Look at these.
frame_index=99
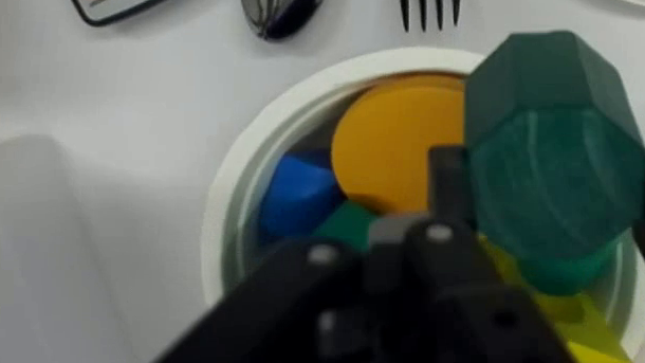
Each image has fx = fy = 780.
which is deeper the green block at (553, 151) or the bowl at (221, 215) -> bowl
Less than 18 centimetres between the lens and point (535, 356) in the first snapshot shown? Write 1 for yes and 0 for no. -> 1
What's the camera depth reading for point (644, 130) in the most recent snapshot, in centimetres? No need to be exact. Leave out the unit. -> 29
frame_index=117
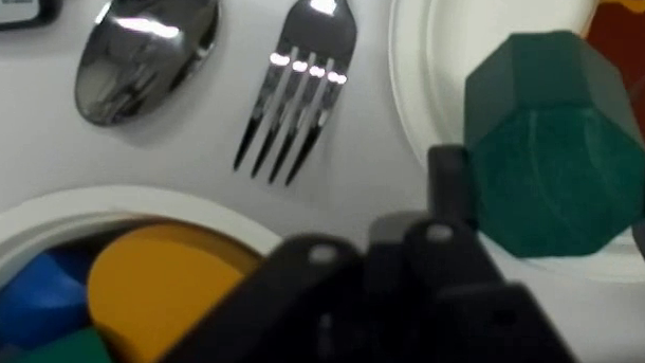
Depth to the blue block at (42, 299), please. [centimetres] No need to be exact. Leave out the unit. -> 25
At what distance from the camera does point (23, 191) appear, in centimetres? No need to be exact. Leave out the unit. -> 29
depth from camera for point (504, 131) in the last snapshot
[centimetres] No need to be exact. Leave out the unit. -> 15
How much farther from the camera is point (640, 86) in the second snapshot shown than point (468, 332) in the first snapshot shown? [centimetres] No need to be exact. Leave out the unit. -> 13
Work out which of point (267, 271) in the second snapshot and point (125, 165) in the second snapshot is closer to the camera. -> point (267, 271) in the second snapshot
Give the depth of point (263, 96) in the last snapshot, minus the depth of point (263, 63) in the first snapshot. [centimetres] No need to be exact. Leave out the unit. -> -5
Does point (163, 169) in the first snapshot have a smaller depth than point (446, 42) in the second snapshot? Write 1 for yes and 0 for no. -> 0
